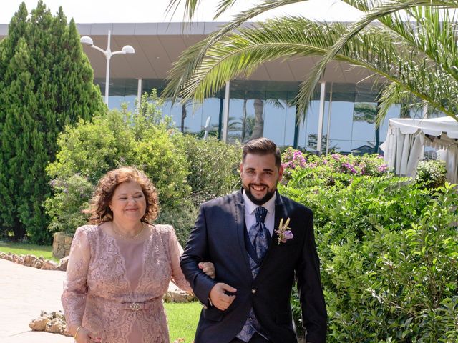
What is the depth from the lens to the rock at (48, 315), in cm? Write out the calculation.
Edges: (39, 315), (54, 316)
Real size across the line of sight ≈ 15.7 cm
Apparent size = √((54 − 39)² + (316 − 315)²) = 15 px
Focal length ≈ 700 px
Distance from the camera = focal length × real size / apparent size = 700 × 15.7 / 15 = 732.7 cm
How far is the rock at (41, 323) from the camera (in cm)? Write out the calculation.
Edges: (28, 326), (51, 318)
Real size across the line of sight ≈ 24.4 cm
Apparent size = √((51 − 28)² + (326 − 318)²) = 24 px
Distance from the camera = focal length × real size / apparent size = 700 × 24.4 / 24 = 711.7 cm
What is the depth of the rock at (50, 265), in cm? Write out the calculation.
Edges: (41, 265), (57, 267)
Real size across the line of sight ≈ 26.9 cm
Apparent size = √((57 − 41)² + (267 − 265)²) = 16 px
Distance from the camera = focal length × real size / apparent size = 700 × 26.9 / 16 = 1176.9 cm
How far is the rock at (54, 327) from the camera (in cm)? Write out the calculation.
Edges: (46, 324), (64, 327)
Real size across the line of sight ≈ 18.7 cm
Apparent size = √((64 − 46)² + (327 − 324)²) = 18 px
Distance from the camera = focal length × real size / apparent size = 700 × 18.7 / 18 = 727.2 cm
